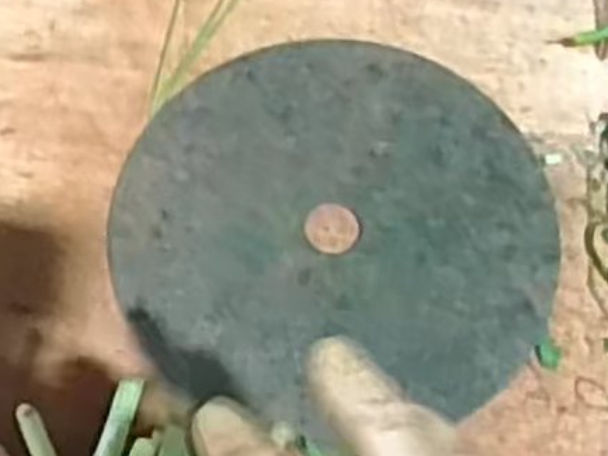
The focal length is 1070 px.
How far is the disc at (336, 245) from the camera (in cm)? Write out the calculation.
Edge pixels: (107, 243), (561, 243)
Physical size ≈ 22.3 cm
Size in the image = 561 − 107 = 454 px
Distance = focal length × physical size / size in the image = 1070 × 22.3 / 454 = 52.6 cm
